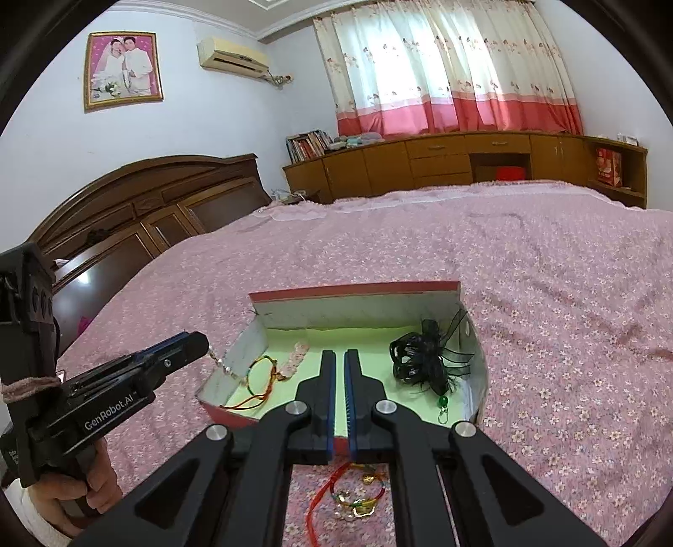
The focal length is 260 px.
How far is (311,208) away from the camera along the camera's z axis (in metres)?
1.256

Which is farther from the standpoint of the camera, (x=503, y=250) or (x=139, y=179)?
(x=139, y=179)

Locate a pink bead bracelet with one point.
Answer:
[297, 358]

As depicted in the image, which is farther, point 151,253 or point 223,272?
point 151,253

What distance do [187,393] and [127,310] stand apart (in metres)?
0.435

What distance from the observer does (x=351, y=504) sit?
0.495ft

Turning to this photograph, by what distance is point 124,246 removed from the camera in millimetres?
793

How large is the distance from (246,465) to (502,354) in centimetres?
26.3

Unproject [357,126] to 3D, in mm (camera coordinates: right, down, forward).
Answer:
(187, -1534, 2027)

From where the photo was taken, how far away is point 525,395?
17.3cm

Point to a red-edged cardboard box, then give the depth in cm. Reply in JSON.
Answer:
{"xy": [353, 293], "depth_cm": 28.8}

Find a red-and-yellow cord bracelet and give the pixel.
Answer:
[261, 379]

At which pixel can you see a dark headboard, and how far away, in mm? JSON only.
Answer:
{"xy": [147, 211], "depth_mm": 948}

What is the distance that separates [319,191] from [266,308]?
1.798 m

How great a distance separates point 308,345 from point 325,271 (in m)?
0.194

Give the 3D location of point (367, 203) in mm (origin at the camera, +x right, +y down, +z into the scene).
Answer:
(132, -384, 1061)

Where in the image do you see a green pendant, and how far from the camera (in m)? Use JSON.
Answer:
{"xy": [443, 402], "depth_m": 0.207}

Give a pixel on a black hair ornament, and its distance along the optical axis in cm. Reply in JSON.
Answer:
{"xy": [421, 358], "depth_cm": 22.8}

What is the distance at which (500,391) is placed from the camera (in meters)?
0.192

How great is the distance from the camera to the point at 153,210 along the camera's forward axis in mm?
978

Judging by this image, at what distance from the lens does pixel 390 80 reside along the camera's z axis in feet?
5.550

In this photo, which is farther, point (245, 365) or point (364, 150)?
point (364, 150)

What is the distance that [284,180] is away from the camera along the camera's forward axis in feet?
6.996
